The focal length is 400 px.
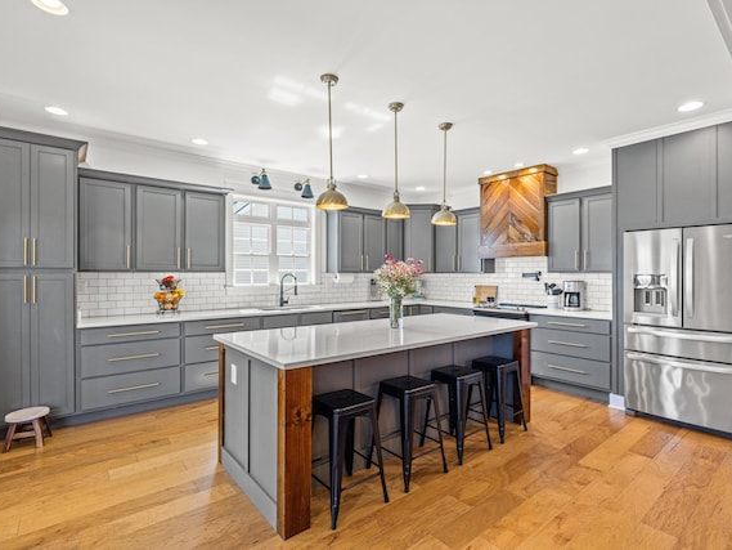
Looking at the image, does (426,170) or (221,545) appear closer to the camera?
(221,545)

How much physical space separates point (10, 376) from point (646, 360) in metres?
5.49

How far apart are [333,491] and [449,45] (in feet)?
8.66

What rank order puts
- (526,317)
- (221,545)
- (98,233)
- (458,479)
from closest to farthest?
(221,545) → (458,479) → (98,233) → (526,317)

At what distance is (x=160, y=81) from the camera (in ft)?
9.53

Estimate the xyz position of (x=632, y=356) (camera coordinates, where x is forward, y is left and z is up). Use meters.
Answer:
(3.80, -2.56, -0.78)

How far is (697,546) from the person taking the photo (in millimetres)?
1977

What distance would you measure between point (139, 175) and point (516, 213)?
14.7ft

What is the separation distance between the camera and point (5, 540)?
2.07 metres

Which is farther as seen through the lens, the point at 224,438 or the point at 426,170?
the point at 426,170

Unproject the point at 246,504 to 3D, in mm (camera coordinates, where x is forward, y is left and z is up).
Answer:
(2384, 706, -1355)

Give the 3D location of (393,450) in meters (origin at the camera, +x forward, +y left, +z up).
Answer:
(2.97, -0.20, -1.30)

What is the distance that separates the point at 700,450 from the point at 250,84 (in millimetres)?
4384

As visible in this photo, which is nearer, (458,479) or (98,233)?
(458,479)

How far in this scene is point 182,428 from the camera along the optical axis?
11.6 ft

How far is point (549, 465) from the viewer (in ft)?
9.26

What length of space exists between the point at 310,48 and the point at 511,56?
4.11 feet

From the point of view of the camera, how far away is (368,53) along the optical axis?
2.49 metres

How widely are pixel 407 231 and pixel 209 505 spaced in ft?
16.2

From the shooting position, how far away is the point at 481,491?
2498 millimetres

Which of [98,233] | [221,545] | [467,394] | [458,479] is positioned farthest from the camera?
[98,233]

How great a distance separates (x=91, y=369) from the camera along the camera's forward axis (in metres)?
3.62

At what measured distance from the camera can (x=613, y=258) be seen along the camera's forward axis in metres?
4.04
